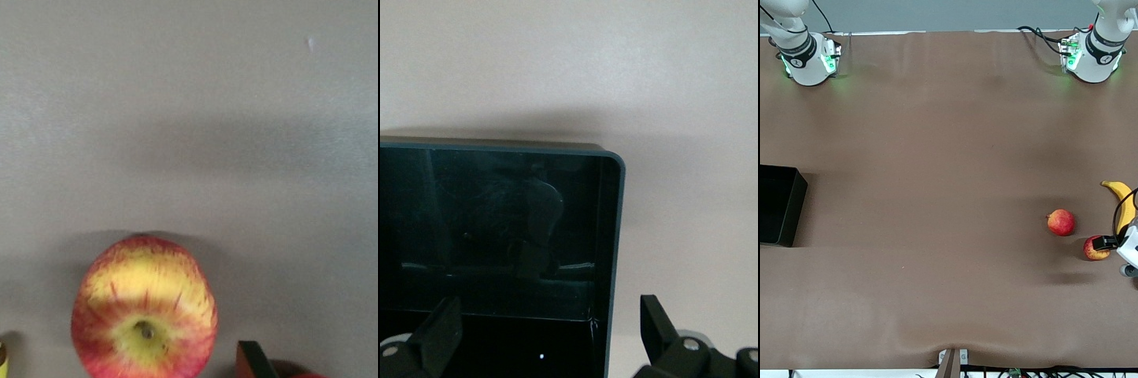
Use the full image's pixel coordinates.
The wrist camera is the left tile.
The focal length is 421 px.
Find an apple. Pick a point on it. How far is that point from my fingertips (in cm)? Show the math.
Where the fingertips would meet: pixel (112, 363), depth ~ 16.4 cm
Apple: pixel (145, 314), depth ~ 18.3 cm
Ahead = object depth - fingertip depth = 18.3 - 16.4 = 1.9 cm
Right of the fingertips ~ 1.3 cm
Down from the fingertips ~ -1.5 cm
Total distance = sqrt(ahead**2 + right**2 + down**2) = sqrt(1.9**2 + 1.3**2 + (-1.5)**2) = 2.7 cm
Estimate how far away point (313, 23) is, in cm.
22.3
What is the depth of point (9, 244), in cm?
24.4
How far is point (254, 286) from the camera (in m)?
0.25
